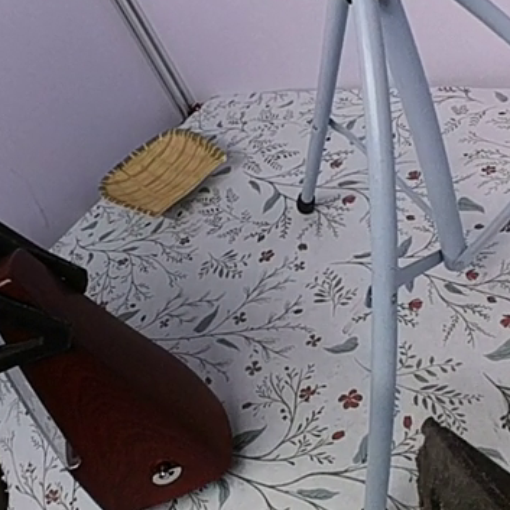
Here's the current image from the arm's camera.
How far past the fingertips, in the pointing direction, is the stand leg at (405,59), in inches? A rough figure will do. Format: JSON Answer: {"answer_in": 8}
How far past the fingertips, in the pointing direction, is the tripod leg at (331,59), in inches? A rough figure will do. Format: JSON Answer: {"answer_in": 10}
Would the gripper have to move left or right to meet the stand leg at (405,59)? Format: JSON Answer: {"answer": "right"}
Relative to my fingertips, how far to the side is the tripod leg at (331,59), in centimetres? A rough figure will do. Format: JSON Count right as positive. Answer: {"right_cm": 8}
